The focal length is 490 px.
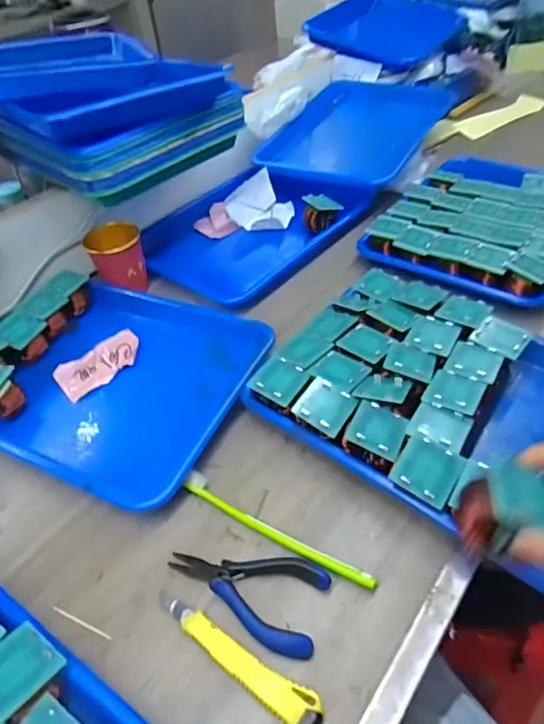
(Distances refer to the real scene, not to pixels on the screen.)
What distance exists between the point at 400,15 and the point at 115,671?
1407 mm

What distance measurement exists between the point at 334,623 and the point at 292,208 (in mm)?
619

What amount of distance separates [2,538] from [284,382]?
0.290m

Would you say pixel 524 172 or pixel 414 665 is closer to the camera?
pixel 414 665

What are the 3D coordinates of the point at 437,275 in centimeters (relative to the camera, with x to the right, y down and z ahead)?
(21.1, -11.1, 62.6)

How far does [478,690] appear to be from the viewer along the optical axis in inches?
23.88

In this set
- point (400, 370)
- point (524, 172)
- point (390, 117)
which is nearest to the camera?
point (400, 370)

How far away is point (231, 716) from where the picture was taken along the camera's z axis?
0.323 meters

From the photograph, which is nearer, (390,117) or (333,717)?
(333,717)

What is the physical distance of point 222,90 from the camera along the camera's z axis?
0.613 m

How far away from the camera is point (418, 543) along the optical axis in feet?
1.306

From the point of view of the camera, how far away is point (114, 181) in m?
0.561

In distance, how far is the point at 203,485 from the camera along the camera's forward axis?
44.5 centimetres

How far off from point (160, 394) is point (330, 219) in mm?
390

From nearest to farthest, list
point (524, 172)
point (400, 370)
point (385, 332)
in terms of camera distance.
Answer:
1. point (400, 370)
2. point (385, 332)
3. point (524, 172)

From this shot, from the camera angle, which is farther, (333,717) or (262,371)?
(262,371)

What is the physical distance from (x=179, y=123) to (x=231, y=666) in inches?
22.07

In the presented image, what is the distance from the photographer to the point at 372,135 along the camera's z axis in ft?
2.999

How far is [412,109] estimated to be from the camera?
89.9 cm

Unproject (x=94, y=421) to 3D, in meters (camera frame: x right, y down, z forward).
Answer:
(-0.190, 0.064, 0.526)

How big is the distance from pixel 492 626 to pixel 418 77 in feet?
3.341

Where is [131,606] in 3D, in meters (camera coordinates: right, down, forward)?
(-0.109, 0.190, 0.381)

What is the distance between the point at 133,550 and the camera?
1.363 feet
